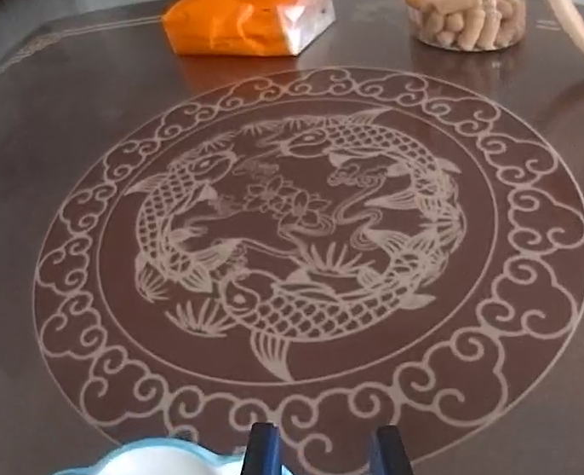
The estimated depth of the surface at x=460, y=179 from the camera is 30.6 centimetres.
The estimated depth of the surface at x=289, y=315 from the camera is 26.7 centimetres.
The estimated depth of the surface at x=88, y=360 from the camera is 27.7 centimetres.
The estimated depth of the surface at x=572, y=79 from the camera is 35.7 centimetres.
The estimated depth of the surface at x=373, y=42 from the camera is 44.5 centimetres.
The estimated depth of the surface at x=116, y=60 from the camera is 55.8 centimetres.
